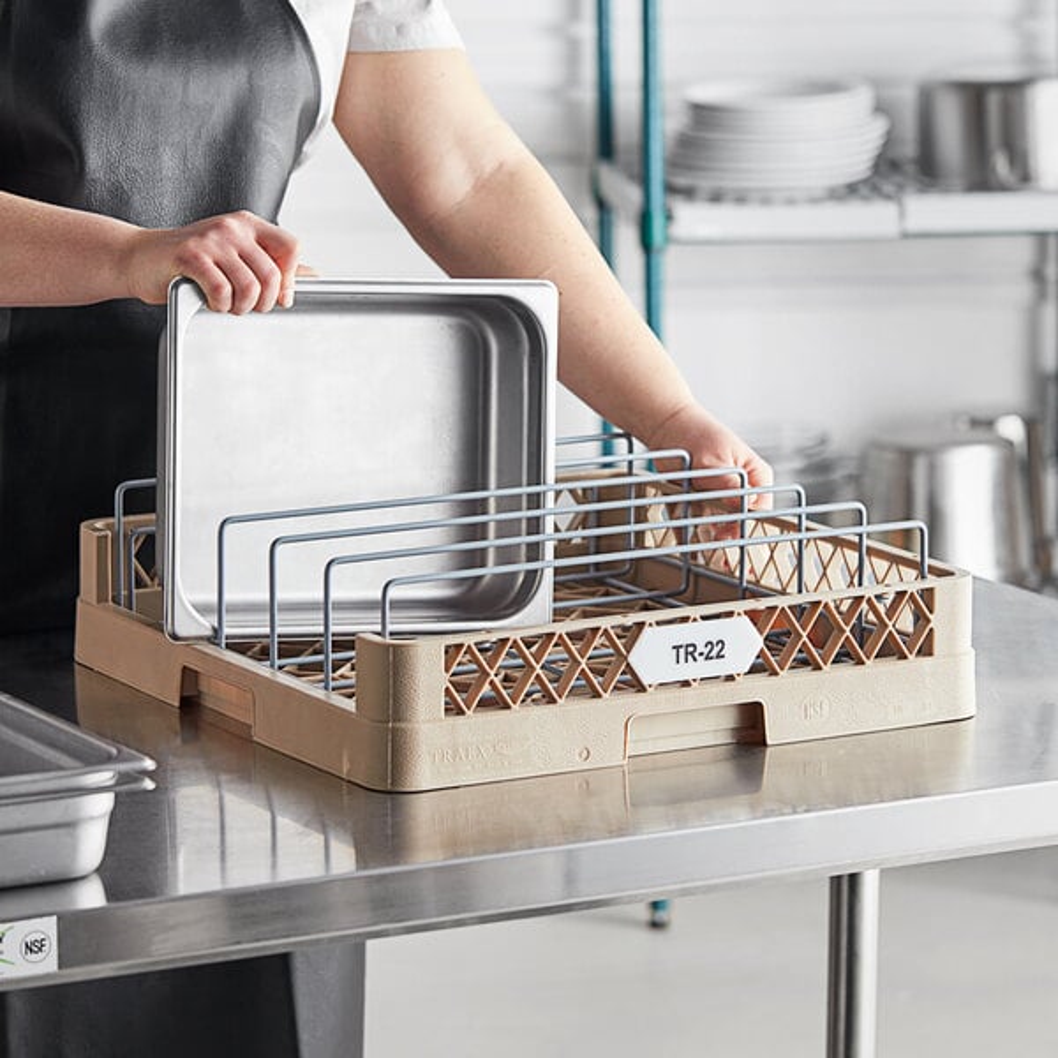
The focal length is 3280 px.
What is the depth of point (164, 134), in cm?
277.6
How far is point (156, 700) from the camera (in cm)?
233.1
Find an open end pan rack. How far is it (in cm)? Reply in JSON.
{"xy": [570, 665], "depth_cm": 213.2}
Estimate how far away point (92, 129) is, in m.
2.739
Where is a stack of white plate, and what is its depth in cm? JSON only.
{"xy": [776, 138], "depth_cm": 443.1}
